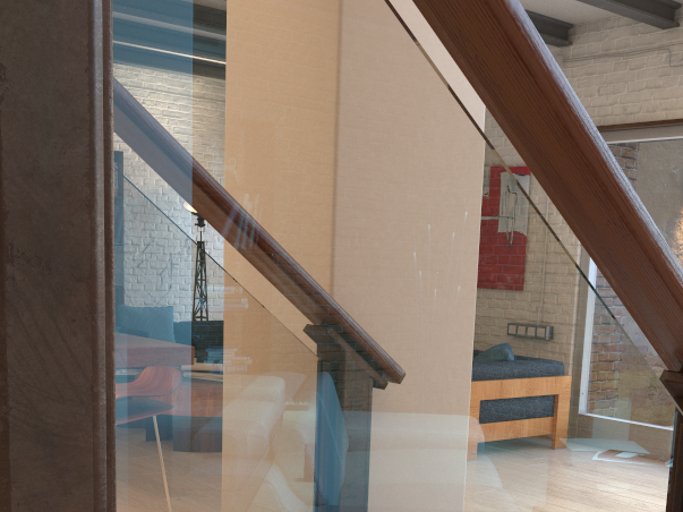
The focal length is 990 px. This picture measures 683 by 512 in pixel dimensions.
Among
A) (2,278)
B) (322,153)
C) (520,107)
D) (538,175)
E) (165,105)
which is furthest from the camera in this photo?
(538,175)

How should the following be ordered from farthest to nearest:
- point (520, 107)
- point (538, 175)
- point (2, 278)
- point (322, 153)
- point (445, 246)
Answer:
point (538, 175) > point (520, 107) > point (445, 246) > point (322, 153) > point (2, 278)

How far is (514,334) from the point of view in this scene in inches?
44.8

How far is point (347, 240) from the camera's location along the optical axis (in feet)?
3.23

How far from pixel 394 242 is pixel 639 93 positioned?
6.37 meters

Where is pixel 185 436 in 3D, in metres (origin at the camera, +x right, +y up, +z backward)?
(-0.14, -0.16, -0.88)

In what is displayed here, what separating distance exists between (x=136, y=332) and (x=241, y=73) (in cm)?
24

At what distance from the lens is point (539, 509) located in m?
1.18

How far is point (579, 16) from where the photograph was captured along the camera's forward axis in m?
7.25

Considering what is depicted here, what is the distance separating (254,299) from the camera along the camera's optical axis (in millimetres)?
921

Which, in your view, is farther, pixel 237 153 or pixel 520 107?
pixel 520 107

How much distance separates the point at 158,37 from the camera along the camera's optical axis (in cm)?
86

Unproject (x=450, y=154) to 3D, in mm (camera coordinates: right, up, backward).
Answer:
(115, 104, -1068)

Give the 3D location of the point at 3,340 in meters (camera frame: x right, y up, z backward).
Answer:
(-0.25, -0.06, -0.74)

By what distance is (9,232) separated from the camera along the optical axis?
0.75 metres

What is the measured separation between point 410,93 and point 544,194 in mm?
6738

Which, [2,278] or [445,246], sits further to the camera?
[445,246]

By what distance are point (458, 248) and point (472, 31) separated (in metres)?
0.22

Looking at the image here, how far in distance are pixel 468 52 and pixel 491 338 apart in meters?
0.31

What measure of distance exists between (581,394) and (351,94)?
0.49m

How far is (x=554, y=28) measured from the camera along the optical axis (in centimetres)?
742

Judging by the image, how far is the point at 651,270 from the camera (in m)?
1.25

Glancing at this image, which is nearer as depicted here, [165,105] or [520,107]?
[165,105]
